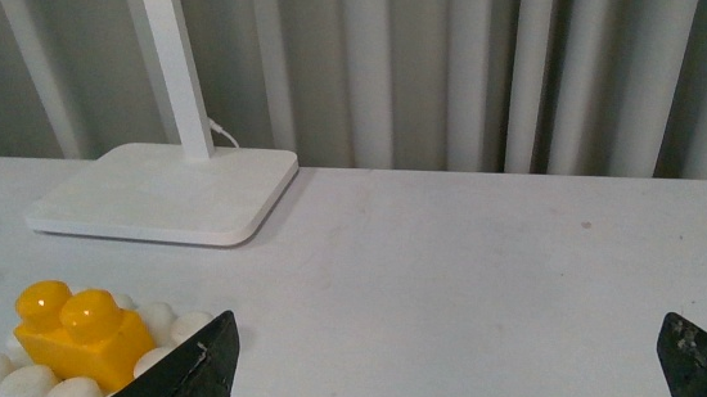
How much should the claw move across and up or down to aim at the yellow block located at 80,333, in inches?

6.4 inches left and 4.2 inches down in the tool frame.

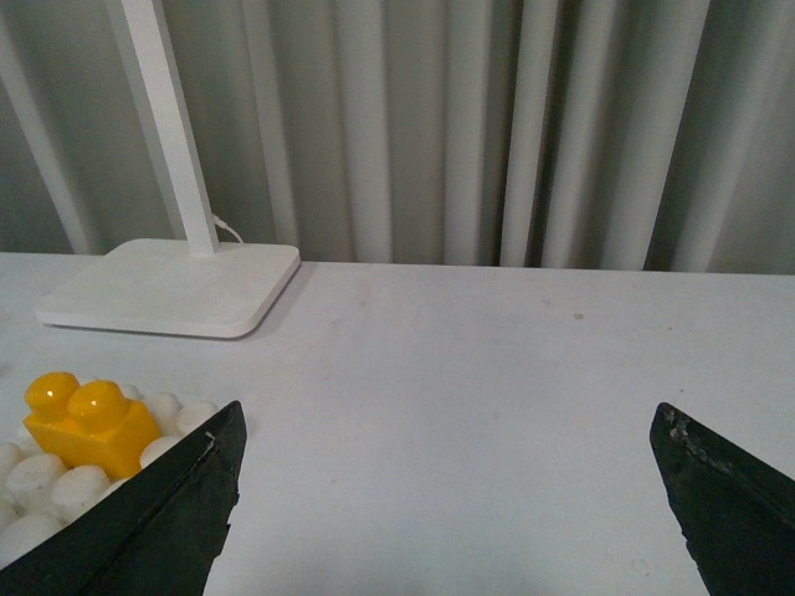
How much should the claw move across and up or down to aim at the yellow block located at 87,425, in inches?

6.5 inches left and 4.3 inches down in the tool frame.

